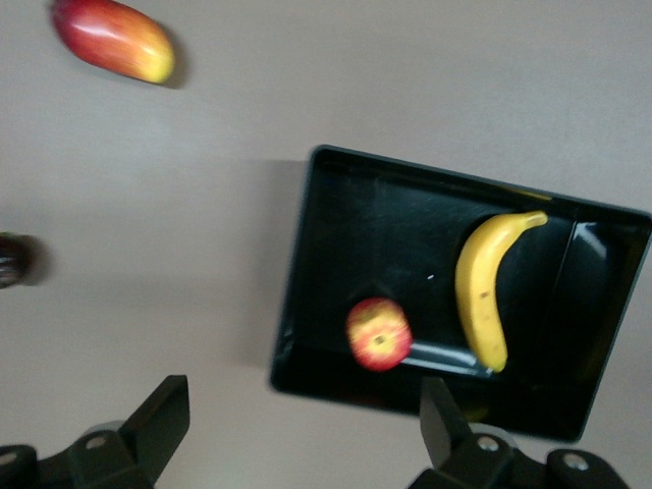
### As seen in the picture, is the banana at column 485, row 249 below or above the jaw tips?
above

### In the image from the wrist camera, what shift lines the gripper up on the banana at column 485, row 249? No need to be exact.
right 0.18m, up 0.04m

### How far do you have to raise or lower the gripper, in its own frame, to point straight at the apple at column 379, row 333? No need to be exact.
down 0.05m

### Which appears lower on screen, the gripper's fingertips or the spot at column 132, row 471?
the spot at column 132, row 471

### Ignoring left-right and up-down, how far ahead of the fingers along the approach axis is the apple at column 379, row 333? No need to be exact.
0.25m

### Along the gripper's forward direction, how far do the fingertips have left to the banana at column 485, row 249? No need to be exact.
0.26m

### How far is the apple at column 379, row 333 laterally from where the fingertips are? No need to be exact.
right 0.06m

